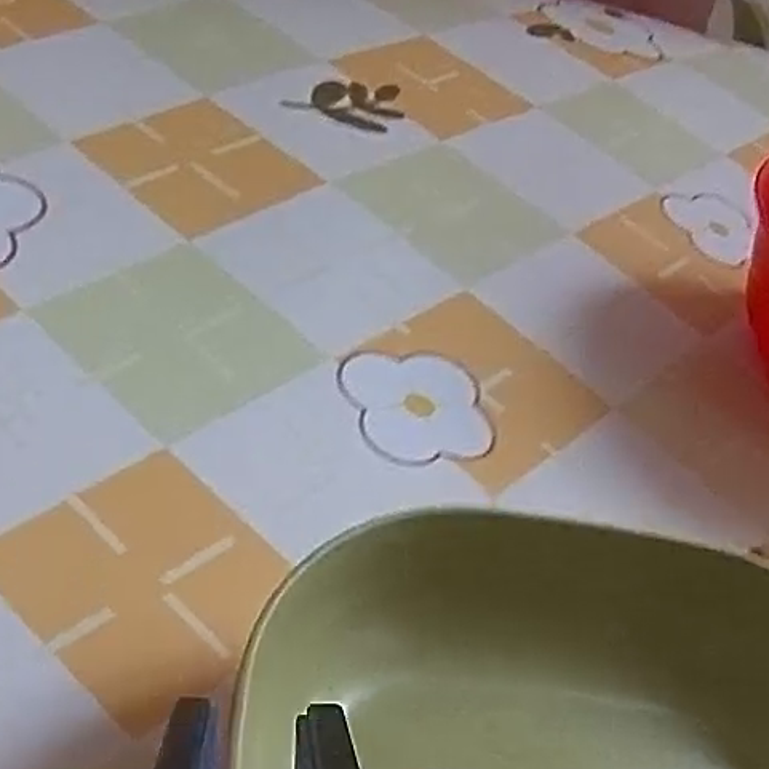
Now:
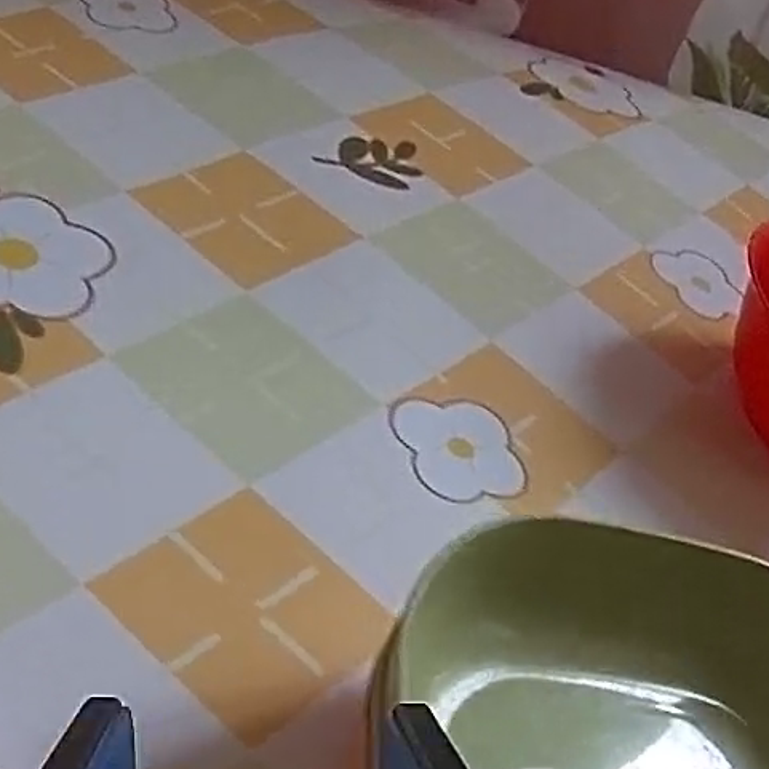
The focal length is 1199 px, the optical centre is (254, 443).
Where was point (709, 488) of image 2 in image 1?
[714, 449]
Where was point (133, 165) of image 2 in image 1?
[79, 115]
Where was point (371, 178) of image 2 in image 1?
[346, 121]
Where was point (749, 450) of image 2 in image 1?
[764, 406]
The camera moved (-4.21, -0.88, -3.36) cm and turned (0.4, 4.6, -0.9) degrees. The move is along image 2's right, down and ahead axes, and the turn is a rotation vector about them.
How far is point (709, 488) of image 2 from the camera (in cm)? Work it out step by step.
In image 1: (714, 449)
Lens distortion: too large to triangulate
Estimated depth ~ 36.5 cm
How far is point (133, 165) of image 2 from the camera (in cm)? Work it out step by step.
In image 1: (79, 115)
Lens distortion: too large to triangulate
Estimated depth ~ 39.4 cm
